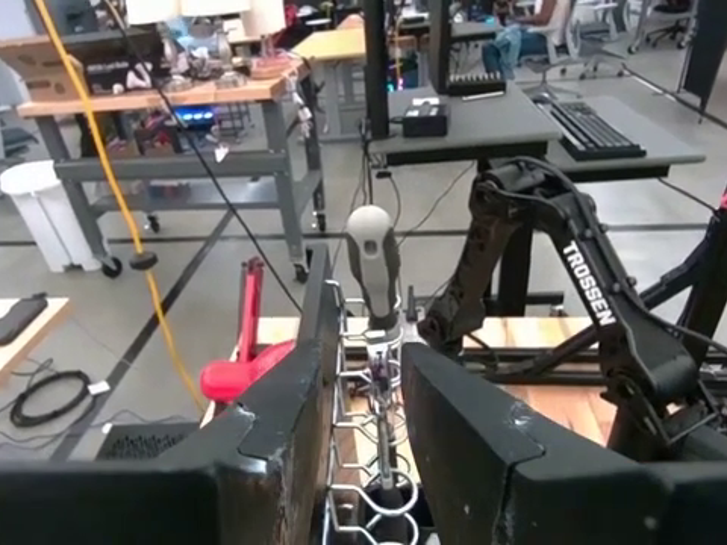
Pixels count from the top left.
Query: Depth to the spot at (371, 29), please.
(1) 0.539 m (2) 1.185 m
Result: (2) 1.185 m
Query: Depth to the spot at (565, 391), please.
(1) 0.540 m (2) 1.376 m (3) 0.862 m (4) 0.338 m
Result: (3) 0.862 m
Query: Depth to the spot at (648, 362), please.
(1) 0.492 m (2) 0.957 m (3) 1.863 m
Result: (1) 0.492 m
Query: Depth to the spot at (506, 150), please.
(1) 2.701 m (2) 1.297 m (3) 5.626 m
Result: (2) 1.297 m
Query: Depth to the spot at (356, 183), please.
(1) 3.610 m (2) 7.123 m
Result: (1) 3.610 m
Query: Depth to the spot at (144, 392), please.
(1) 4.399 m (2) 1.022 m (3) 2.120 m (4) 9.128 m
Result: (3) 2.120 m
